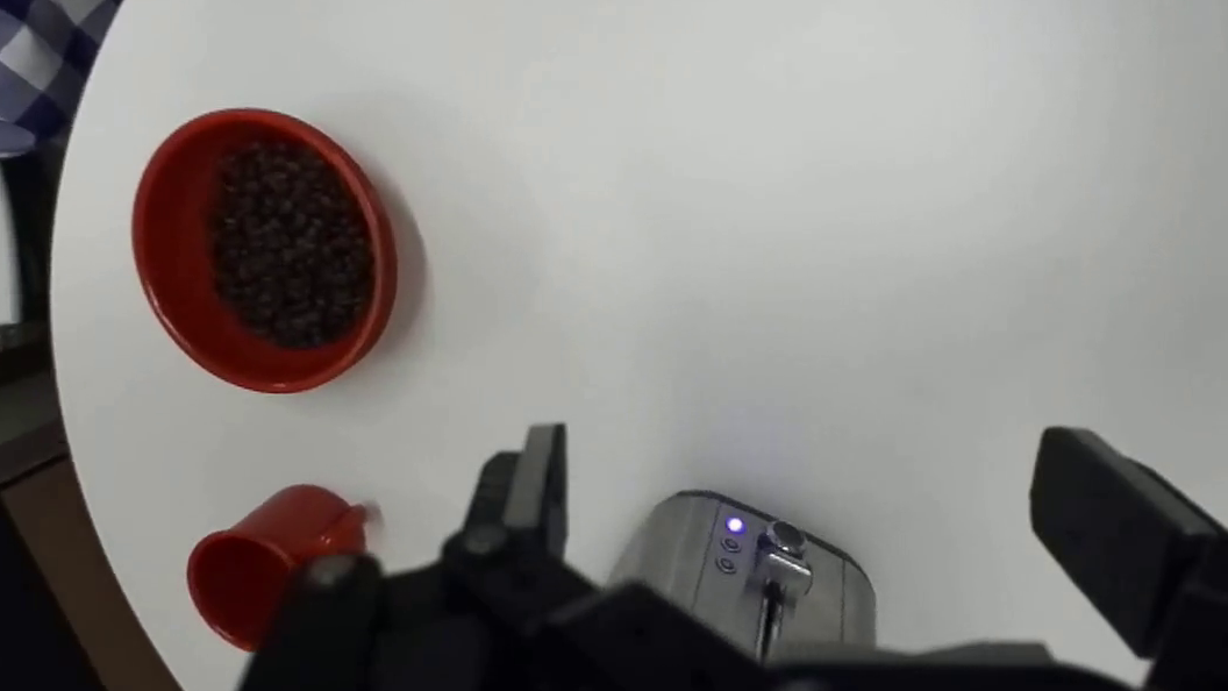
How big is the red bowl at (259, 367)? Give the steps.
True size ≈ 17.5 cm
Edge pixels: (179, 129), (346, 368)
Apparent size = sqrt((346 - 179)^2 + (368 - 129)^2) = 292 px
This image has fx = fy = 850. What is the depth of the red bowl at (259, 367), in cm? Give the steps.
Depth = focal length * true size / apparent size = 850 * 17.5 / 292 = 50.9 cm
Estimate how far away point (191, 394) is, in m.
0.628
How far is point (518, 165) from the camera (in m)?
0.512
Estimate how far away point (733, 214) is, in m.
0.488
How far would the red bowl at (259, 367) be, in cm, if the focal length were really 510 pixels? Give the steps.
Depth = focal length * true size / apparent size = 510 * 17.5 / 292 = 30.6 cm
